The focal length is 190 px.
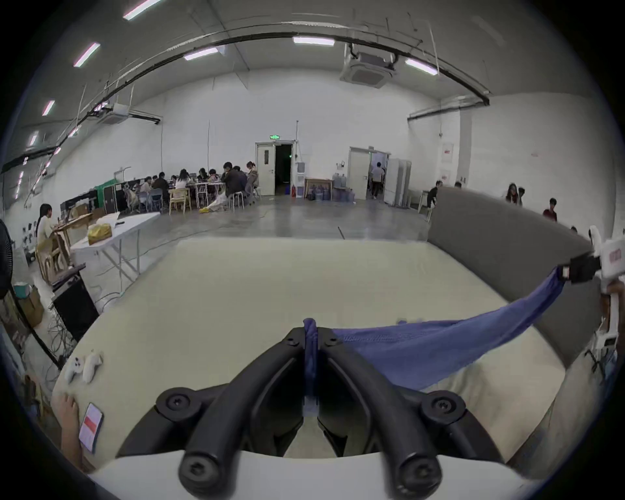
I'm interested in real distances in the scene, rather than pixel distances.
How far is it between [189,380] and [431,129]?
980.2 centimetres

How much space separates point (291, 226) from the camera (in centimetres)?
329.1

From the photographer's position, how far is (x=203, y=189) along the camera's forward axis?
4451 millimetres

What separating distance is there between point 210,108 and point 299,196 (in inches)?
204.73

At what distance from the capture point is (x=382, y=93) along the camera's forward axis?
5.337 metres

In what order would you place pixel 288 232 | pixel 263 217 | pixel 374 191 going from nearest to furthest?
1. pixel 288 232
2. pixel 263 217
3. pixel 374 191

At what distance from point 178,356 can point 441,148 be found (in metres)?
9.693

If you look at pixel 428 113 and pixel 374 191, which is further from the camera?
pixel 374 191

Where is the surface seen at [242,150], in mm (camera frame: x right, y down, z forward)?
(-2652, -3775, 6001)

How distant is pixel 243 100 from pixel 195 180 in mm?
3717

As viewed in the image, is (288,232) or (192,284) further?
(288,232)

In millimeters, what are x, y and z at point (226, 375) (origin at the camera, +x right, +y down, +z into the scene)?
(-217, 315, 366)

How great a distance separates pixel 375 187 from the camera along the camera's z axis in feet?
24.950

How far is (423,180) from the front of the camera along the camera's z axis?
272.70 inches

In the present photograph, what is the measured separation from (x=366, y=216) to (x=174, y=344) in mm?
4688

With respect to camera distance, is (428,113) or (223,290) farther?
(428,113)

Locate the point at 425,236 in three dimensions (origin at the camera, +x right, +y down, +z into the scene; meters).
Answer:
(2.290, -0.294, 3.314)

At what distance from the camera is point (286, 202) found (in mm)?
5537

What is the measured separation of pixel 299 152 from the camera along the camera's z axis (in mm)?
6257

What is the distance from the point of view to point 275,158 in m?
6.339

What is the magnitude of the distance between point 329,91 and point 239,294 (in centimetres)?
779.8

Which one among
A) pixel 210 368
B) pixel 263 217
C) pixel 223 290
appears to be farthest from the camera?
pixel 263 217

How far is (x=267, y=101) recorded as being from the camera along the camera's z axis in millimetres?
5296
